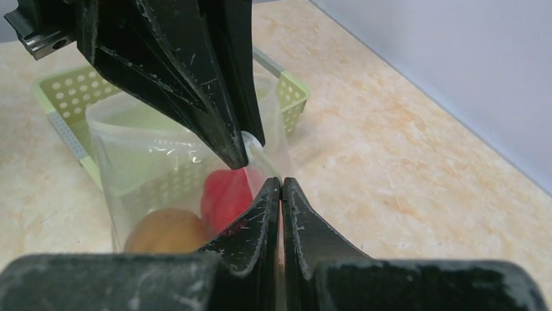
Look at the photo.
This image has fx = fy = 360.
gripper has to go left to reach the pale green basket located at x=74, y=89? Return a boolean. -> true
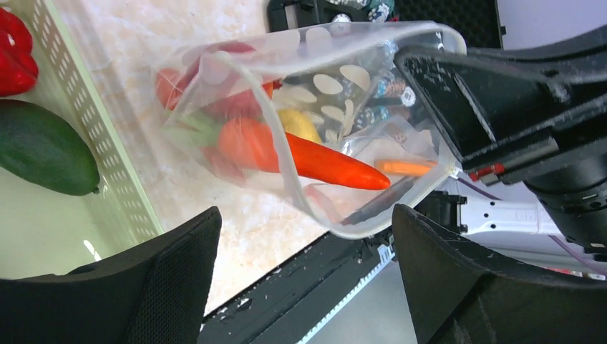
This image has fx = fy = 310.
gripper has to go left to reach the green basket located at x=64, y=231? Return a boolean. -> true
